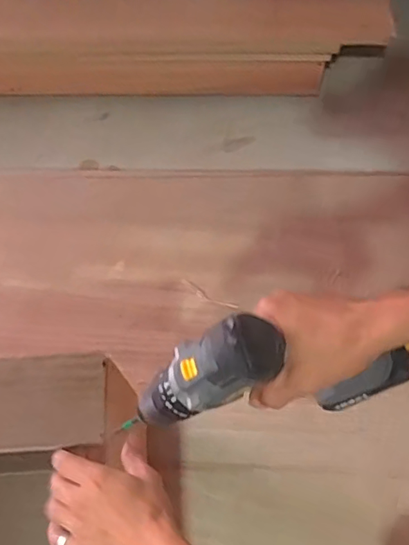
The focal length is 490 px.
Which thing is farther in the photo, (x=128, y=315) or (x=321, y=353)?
(x=128, y=315)

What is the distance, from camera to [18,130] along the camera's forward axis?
4.700 feet

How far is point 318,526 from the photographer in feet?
2.559

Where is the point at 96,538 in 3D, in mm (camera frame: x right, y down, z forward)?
(-97, 239, 436)

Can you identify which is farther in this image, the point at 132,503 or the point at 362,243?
the point at 362,243

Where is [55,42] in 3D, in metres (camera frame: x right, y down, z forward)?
(-0.366, -0.565, 1.251)

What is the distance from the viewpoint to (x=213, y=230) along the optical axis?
3.387 ft

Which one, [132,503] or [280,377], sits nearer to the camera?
[280,377]

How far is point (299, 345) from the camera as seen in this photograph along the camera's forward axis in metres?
0.367

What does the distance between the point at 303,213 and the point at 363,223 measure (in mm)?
126

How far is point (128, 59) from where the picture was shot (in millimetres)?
1275

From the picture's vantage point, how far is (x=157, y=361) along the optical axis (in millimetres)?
904

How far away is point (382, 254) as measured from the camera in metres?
1.003

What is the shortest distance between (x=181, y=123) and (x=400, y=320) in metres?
1.198

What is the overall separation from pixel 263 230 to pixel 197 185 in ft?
0.592

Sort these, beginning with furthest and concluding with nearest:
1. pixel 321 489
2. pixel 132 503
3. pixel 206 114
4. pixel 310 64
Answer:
pixel 206 114 → pixel 310 64 → pixel 321 489 → pixel 132 503

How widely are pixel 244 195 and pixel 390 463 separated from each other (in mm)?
593

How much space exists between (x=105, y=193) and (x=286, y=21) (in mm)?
567

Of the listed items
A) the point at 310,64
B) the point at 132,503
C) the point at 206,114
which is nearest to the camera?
the point at 132,503

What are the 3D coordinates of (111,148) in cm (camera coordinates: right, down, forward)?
(-27.8, -37.1, 150.6)

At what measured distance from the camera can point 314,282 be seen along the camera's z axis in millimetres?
989

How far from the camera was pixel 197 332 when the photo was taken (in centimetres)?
94.4

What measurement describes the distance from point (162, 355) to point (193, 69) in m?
0.767
